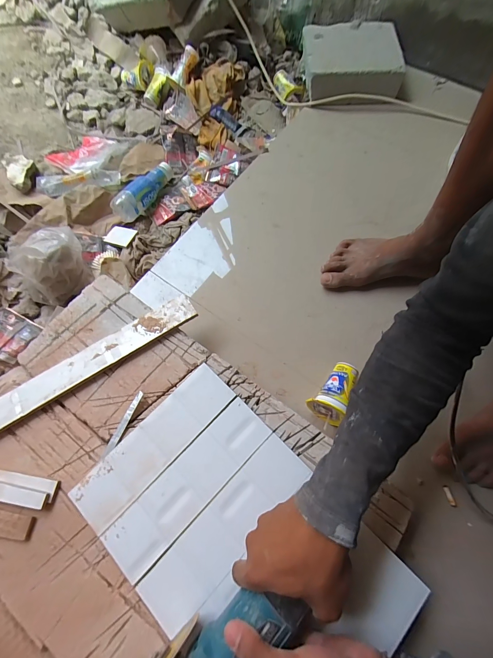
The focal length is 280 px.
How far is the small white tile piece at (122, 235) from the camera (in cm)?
66.9
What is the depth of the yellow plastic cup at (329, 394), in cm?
47.1
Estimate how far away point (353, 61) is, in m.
0.722
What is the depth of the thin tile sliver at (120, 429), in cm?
41.7
